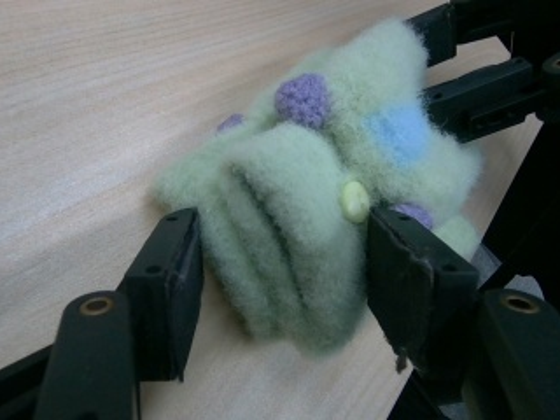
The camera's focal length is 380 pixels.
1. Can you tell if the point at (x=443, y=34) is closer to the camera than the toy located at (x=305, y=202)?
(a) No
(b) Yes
a
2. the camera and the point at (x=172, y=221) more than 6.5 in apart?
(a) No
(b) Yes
a
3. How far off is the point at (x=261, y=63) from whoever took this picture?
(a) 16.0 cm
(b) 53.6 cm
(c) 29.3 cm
a
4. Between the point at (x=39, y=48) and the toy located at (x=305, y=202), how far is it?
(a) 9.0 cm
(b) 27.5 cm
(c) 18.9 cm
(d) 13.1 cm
a
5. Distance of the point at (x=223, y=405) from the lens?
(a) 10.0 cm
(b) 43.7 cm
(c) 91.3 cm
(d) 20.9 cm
a
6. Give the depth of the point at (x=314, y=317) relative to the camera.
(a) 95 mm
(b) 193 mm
a
